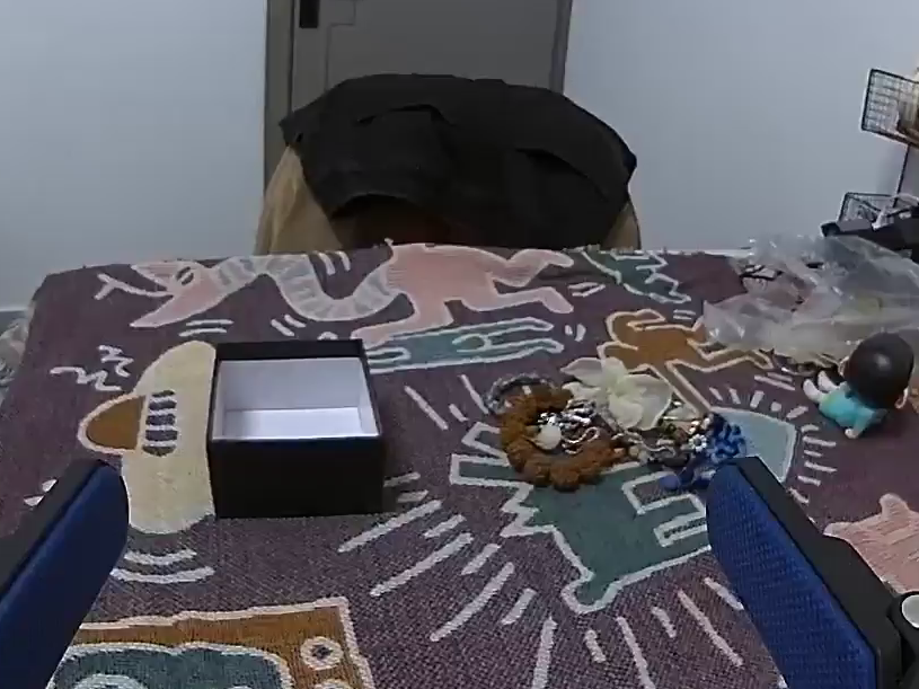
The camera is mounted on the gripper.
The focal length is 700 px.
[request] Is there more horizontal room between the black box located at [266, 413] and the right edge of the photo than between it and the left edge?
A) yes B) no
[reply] A
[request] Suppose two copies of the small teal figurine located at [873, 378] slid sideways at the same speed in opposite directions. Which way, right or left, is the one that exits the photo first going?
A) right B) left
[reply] A
